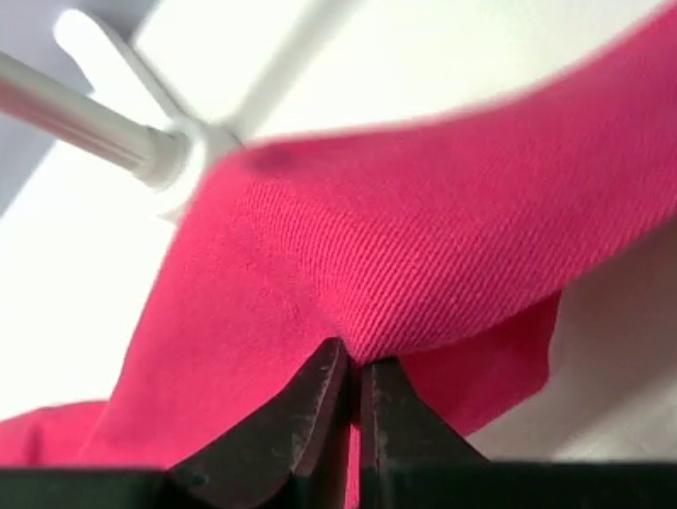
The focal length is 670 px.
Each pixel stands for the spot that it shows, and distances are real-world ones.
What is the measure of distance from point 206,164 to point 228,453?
28.2 cm

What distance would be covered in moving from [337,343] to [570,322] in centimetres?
12.3

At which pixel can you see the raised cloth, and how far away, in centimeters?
(528, 218), 13.1 centimeters

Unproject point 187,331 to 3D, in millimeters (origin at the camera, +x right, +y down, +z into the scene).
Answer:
(-41, 21, 184)

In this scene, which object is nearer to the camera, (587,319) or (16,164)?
(587,319)

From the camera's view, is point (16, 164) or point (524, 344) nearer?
point (524, 344)

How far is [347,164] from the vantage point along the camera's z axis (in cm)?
15.3

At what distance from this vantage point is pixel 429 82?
30.1cm

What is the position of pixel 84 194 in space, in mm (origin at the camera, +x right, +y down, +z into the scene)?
(-168, -39, 455)

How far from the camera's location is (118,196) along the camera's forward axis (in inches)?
16.94

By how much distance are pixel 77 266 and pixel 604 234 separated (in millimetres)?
377

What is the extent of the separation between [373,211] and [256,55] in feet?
0.89

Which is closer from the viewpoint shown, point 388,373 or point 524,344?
point 388,373

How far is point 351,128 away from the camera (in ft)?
1.06

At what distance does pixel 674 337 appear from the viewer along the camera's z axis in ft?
0.69

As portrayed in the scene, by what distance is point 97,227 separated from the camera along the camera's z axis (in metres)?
0.43

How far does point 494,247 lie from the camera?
0.13 metres

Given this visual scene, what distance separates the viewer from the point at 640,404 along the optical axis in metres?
0.21
